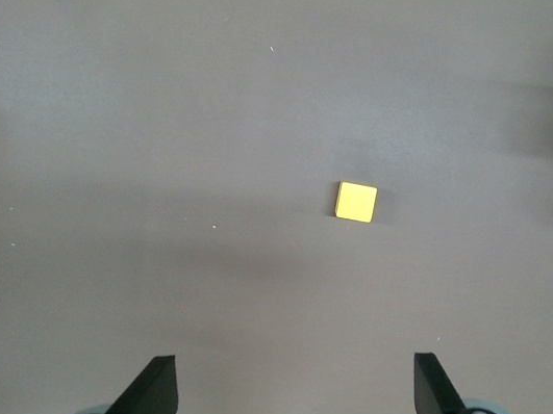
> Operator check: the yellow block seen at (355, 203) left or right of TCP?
right
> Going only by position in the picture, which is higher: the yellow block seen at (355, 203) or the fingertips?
the yellow block seen at (355, 203)
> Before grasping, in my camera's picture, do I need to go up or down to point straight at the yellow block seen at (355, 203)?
up
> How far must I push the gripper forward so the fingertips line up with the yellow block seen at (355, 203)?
about 0.403 meters
